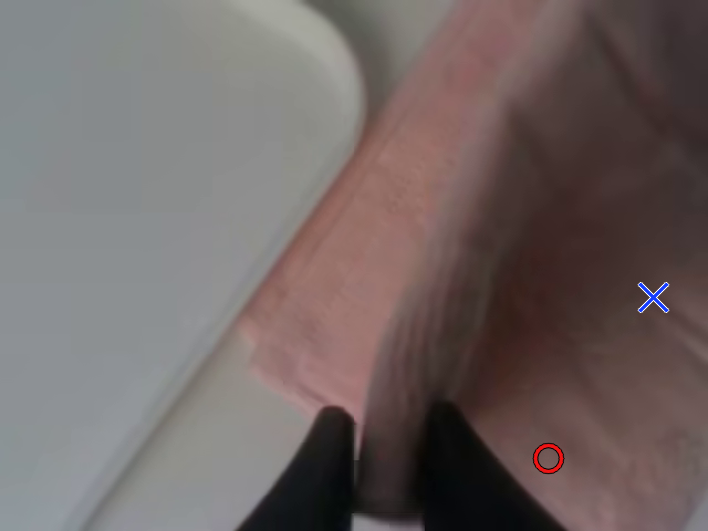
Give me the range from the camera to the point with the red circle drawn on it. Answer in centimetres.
19.3 cm or so.
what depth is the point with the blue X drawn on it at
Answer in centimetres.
About 19.7 cm from the camera.
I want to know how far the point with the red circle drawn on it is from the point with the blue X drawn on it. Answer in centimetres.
Just about 5.6 cm.
